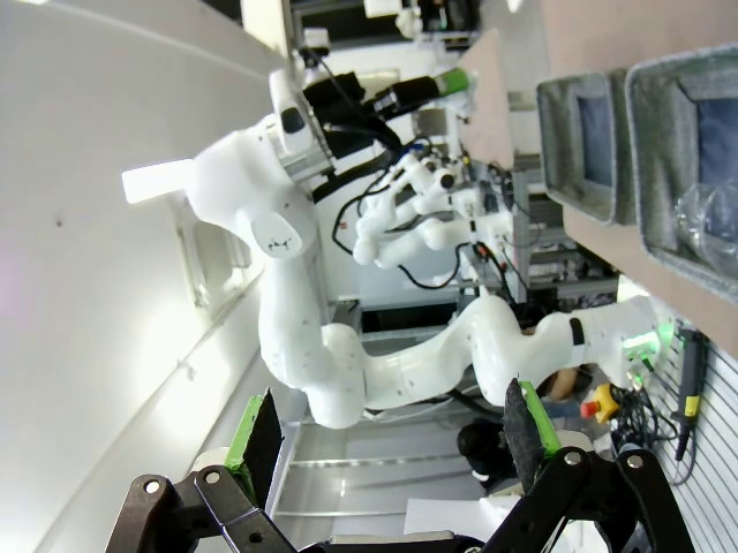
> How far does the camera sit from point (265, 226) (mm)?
~483 mm
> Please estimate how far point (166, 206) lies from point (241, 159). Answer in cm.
~221.1 cm
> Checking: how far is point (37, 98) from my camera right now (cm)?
~127.2 cm
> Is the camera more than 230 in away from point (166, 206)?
no
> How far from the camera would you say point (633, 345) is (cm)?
~71.5 cm
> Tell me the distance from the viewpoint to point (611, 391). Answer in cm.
~89.2 cm
